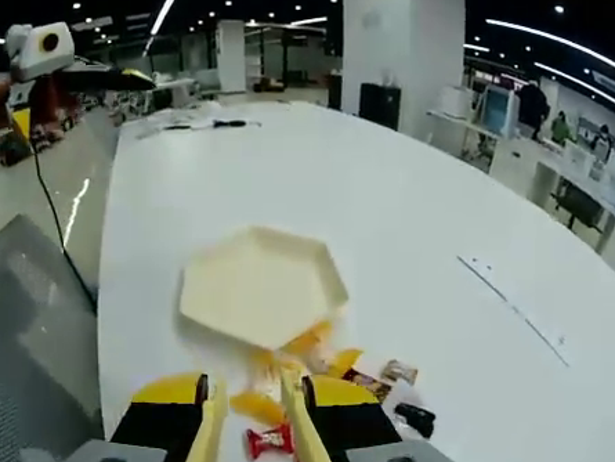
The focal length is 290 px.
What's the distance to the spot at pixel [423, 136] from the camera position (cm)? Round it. 285 cm
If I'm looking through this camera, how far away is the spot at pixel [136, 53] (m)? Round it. 4.69 m
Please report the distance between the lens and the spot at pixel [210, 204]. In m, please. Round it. 0.57 m
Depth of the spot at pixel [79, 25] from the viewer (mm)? 3249 mm
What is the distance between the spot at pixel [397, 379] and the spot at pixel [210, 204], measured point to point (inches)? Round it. 19 in
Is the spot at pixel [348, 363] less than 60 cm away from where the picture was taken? Yes
